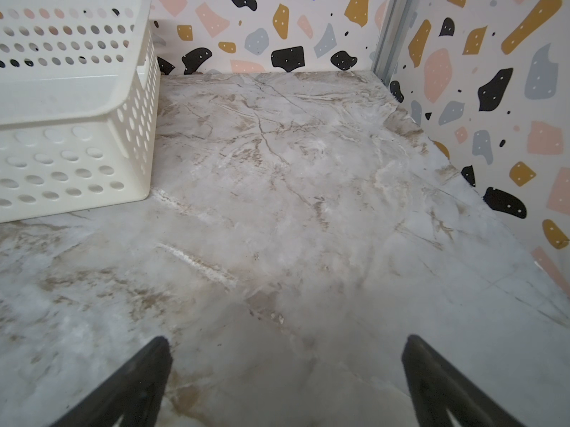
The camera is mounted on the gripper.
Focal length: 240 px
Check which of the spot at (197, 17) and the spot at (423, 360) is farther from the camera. The spot at (197, 17)
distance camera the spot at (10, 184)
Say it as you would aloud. One hundred fifty-four millimetres
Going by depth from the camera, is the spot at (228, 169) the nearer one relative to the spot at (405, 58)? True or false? True
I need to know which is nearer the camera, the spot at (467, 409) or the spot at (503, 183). The spot at (467, 409)
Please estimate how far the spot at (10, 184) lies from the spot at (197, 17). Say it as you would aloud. Three hundred eleven millimetres
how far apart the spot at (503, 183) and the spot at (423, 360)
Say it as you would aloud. Two hundred seventy-three millimetres
